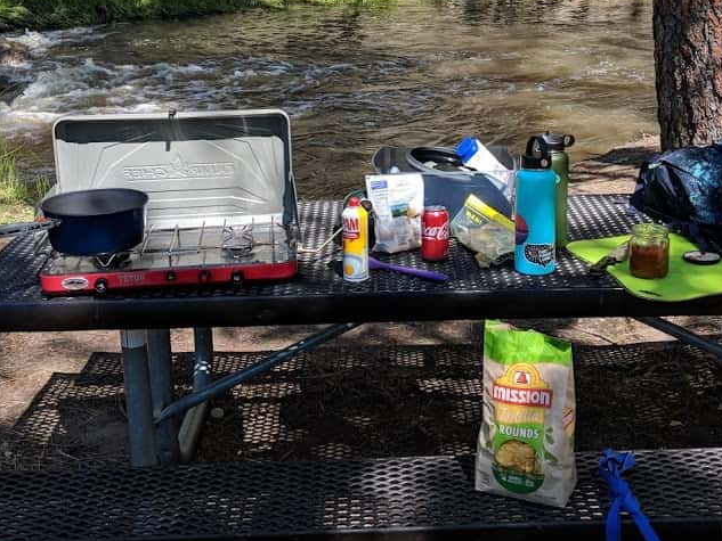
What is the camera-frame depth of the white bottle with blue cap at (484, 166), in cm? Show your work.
Edges: (459, 142), (512, 191)
True size across the view ~ 19.6 cm
Size in pixels = sqrt((512 - 459)**2 + (191 - 142)**2) = 72 px
Focal length ~ 960 px
Depth = focal length * true size / size in pixels = 960 * 19.6 / 72 = 261.3 cm
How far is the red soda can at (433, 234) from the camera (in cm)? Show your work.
Edges: (436, 206), (435, 262)
True size across the view ~ 13.8 cm
Size in pixels = sqrt((436 - 435)**2 + (262 - 206)**2) = 56 px
Depth = focal length * true size / size in pixels = 960 * 13.8 / 56 = 236.6 cm
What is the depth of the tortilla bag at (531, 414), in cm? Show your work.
Edges: (534, 330), (525, 500)
True size across the view ~ 33.2 cm
Size in pixels = sqrt((534 - 525)**2 + (500 - 330)**2) = 170 px
Depth = focal length * true size / size in pixels = 960 * 33.2 / 170 = 187.5 cm
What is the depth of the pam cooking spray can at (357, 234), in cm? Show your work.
Edges: (355, 196), (355, 283)
True size across the view ~ 20.1 cm
Size in pixels = 283 - 196 = 87 px
Depth = focal length * true size / size in pixels = 960 * 20.1 / 87 = 221.8 cm
